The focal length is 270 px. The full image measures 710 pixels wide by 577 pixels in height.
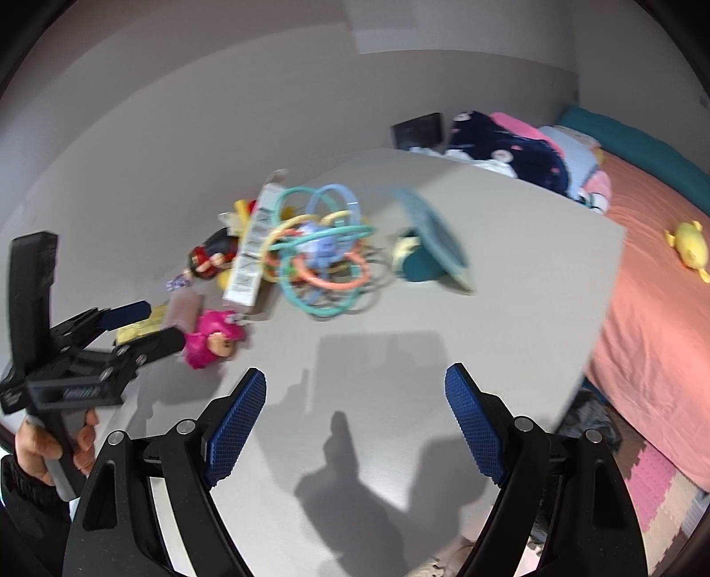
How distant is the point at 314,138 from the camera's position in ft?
1.418

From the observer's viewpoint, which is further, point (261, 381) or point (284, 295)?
point (284, 295)

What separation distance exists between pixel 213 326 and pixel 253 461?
0.125 m

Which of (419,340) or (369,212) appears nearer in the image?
(419,340)

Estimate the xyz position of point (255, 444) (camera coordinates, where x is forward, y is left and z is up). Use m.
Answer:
(0.174, 0.074, -0.108)

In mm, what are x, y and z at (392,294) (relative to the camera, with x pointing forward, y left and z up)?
(241, -34, 4)

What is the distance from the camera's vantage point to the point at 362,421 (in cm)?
17.4

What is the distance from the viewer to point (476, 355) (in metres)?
0.184

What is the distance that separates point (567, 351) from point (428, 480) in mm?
140

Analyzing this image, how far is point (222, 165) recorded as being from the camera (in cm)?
38.1

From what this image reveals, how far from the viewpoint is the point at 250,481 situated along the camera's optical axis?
0.155 m

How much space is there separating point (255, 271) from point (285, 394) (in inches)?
4.63

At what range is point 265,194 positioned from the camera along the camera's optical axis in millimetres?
272

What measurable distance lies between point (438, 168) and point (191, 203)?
0.411m

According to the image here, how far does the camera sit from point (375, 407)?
0.587 feet

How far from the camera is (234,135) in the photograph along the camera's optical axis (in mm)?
363

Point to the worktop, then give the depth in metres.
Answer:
(510, 289), 0.212 metres

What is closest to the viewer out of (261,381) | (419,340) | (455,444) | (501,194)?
(261,381)
